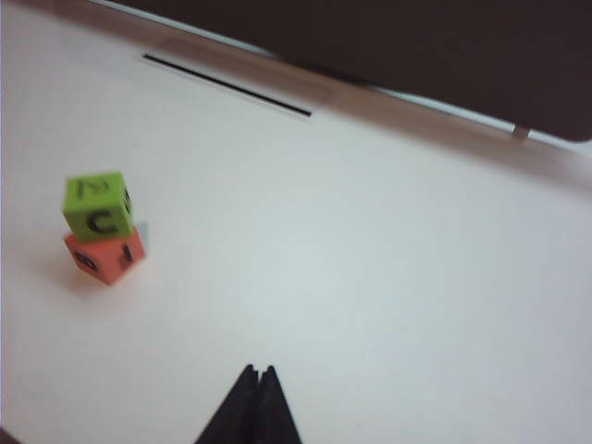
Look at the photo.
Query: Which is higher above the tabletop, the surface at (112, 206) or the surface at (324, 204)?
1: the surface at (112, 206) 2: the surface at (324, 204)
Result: 1
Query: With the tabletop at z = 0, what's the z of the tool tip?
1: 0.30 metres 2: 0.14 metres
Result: 1
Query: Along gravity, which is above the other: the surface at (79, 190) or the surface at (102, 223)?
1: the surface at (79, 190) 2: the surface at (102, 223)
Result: 1
